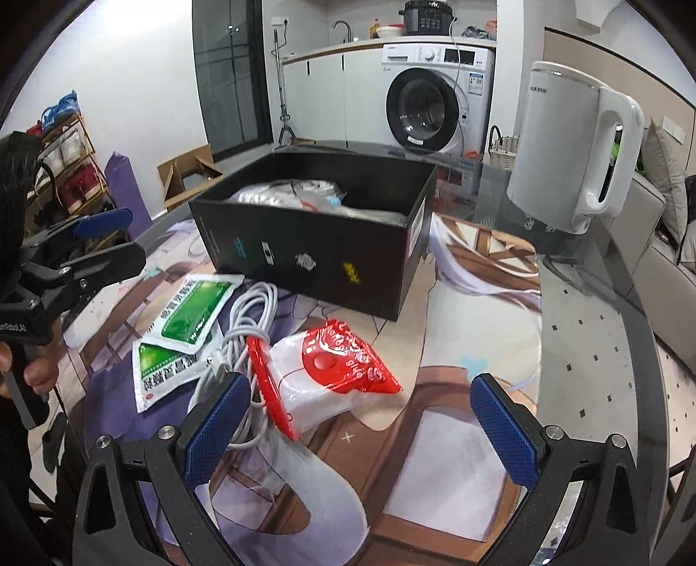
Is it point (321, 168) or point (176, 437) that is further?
point (321, 168)

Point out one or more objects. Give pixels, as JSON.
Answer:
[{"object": "desk", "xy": [600, 348]}]

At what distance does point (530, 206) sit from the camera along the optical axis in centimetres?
29.6

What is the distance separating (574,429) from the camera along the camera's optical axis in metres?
0.468

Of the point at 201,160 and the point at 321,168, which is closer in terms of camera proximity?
the point at 321,168

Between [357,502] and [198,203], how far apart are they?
22.3 cm

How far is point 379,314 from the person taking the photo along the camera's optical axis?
0.178 metres

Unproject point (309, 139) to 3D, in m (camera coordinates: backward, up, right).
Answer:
(-1.924, 1.369, -0.436)

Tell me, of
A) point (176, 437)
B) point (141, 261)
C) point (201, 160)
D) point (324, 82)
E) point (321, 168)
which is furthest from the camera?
point (324, 82)

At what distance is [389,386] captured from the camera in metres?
0.131

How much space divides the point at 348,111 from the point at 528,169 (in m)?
1.682

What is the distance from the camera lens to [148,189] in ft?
3.347

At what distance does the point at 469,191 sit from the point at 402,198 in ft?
0.795

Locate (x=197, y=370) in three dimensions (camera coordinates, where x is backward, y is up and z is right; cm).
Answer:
(-14.8, -4.5, -10.8)

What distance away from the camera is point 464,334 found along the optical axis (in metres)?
0.170

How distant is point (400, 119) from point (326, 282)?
4.567 ft

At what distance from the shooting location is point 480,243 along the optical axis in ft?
0.793

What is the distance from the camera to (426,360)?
0.519ft
